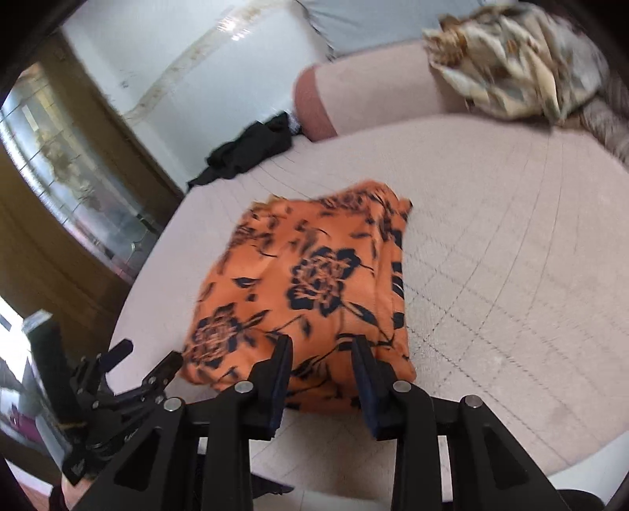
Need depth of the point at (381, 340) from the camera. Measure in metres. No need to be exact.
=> 0.17 m
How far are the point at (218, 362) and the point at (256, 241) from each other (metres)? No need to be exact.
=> 0.16 m
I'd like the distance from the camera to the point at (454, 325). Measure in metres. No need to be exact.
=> 0.19 m
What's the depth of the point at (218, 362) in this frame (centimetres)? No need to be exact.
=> 19 cm
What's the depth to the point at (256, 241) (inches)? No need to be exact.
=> 11 in
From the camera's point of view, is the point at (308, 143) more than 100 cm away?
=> no
